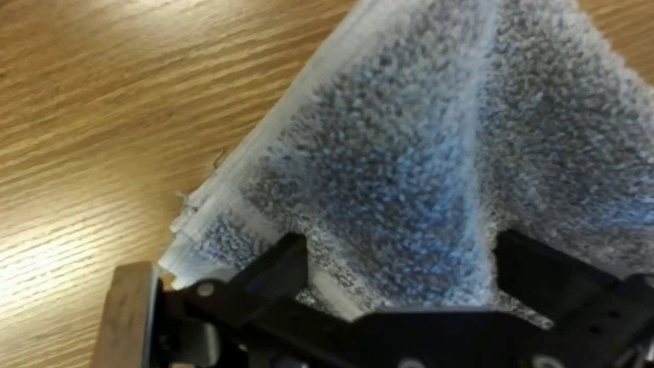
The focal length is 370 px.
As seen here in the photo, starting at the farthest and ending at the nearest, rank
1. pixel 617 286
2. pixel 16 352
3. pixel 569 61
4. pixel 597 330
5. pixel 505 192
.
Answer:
pixel 16 352 > pixel 505 192 > pixel 569 61 > pixel 617 286 > pixel 597 330

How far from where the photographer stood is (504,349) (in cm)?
8.2

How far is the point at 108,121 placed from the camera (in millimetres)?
141

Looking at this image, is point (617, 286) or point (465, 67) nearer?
point (617, 286)

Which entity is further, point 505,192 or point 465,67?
point 505,192

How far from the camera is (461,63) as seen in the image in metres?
0.126

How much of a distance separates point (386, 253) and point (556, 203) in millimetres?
68

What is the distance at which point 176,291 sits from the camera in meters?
0.105

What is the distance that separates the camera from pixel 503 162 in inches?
5.65

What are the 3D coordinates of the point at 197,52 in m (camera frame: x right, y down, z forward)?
(-0.046, -0.047, 0.132)

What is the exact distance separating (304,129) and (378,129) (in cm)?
2.7

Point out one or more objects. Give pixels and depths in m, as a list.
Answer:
- towel (388, 153): 0.137 m

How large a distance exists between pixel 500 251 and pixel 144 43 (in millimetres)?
154

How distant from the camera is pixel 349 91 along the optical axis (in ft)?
0.431

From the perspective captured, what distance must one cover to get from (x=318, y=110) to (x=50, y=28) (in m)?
0.096

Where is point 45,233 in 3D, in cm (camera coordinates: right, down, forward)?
(-11.9, 2.0, 15.8)

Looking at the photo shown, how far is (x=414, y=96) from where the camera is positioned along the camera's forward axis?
13.0cm

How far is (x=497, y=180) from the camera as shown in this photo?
0.479 feet
